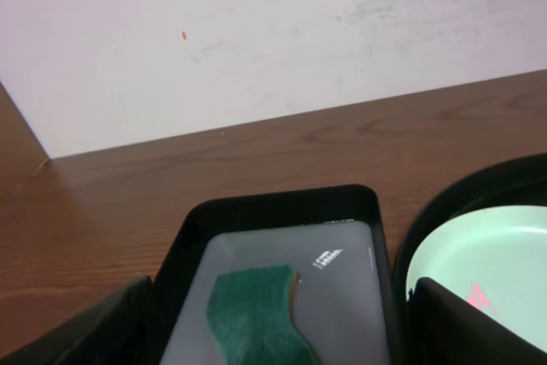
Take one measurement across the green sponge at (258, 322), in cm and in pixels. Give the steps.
Physical size ≈ 5.7 cm
Edges: (212, 334), (290, 314)
Size in the image = √((290 - 212)² + (334 - 314)²) = 81 px
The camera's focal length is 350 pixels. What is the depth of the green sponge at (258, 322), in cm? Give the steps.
Depth = focal length · physical size / size in the image = 350 · 5.7 / 81 = 24.6 cm
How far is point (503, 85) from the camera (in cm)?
53.8
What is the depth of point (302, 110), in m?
0.613
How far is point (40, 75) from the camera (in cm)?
60.3
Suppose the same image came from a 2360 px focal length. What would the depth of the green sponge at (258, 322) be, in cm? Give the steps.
Depth = focal length · physical size / size in the image = 2360 · 5.7 / 81 = 166.1 cm
